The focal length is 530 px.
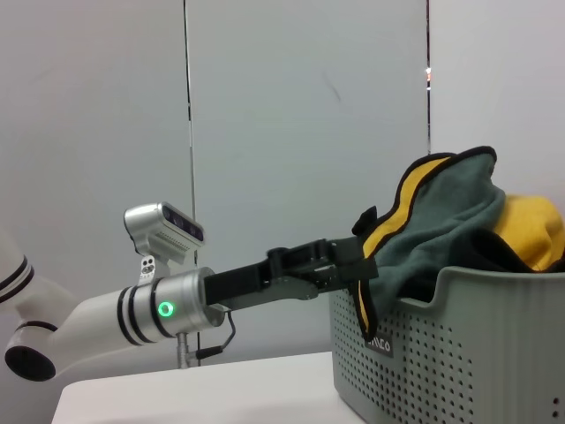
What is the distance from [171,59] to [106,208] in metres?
0.229

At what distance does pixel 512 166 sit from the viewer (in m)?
0.715

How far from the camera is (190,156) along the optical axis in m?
0.775

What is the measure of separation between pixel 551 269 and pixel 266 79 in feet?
1.572

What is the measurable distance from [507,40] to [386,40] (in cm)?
19.6

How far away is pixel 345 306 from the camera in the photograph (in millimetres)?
602

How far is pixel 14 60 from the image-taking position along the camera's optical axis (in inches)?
27.04

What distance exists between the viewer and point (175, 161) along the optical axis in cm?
77.0

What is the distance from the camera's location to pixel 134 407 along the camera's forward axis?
0.659m

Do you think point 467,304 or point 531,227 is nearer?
point 467,304

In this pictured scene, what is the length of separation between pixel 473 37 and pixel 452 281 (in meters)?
0.476

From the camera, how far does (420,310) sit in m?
0.466

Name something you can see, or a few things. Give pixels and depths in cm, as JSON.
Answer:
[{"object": "small black label", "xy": [380, 343], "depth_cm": 53.9}, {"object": "pale perforated storage box", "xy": [441, 354], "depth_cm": 45.1}, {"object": "towel", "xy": [441, 213], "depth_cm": 50.9}]

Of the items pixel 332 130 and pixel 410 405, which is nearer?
pixel 410 405

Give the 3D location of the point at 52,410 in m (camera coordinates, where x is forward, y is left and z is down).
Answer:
(0.758, 0.331, 0.277)

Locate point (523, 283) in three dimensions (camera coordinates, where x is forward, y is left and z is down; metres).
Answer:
(0.384, -0.167, 0.050)

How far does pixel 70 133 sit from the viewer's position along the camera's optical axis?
0.722 meters

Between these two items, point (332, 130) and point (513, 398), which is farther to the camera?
point (332, 130)
